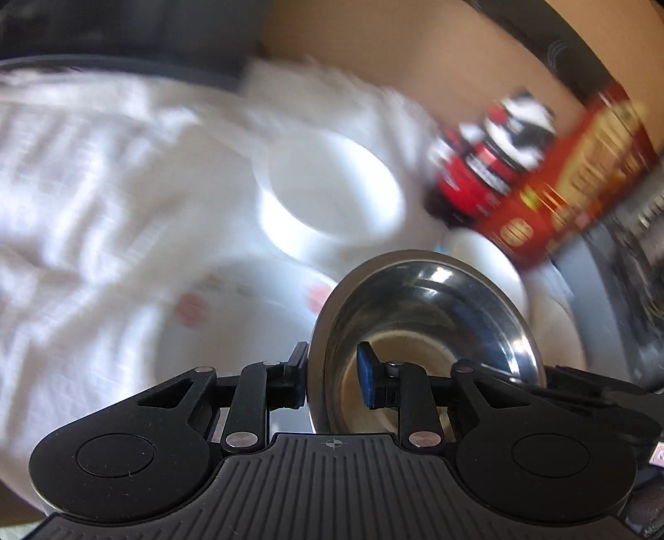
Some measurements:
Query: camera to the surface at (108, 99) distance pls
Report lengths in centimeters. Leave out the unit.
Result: 24.4
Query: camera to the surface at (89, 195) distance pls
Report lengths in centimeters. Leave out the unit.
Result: 21.4
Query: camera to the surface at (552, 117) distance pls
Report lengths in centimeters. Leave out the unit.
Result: 28.4
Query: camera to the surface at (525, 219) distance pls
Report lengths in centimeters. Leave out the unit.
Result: 38.9
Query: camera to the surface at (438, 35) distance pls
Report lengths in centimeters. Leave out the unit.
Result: 32.0
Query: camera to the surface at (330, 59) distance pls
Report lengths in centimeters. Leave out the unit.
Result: 37.2
